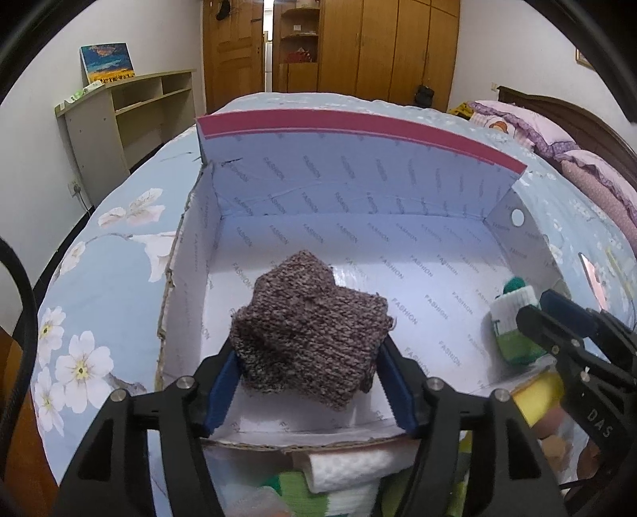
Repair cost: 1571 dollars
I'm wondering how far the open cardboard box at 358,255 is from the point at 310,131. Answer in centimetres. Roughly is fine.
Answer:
Approx. 9 cm
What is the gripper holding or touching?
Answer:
Its jaws are on either side of a brown knitted item.
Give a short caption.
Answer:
Gripper over knitted item in box
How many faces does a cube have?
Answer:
Six faces
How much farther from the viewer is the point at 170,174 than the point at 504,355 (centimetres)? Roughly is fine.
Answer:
Approx. 15 cm
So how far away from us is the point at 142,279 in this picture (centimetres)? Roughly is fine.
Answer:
Approx. 15 cm
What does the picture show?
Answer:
A black gripper reaches toward a brown knitted item in an open white box on a floral bedsheet, with wooden wardrobes in the background.
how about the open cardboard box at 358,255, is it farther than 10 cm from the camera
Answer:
Yes
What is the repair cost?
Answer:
1571 dollars
